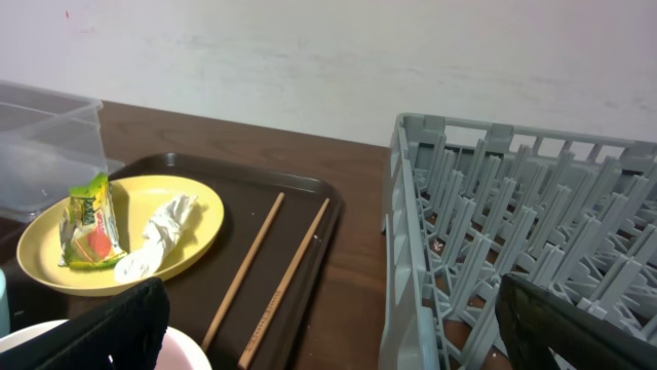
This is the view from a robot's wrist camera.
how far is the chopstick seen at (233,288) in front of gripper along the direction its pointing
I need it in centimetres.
16.2 centimetres
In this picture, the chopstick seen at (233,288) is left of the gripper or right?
Left
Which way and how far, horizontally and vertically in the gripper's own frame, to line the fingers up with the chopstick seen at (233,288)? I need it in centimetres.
Left 8.4 centimetres, down 14.0 centimetres
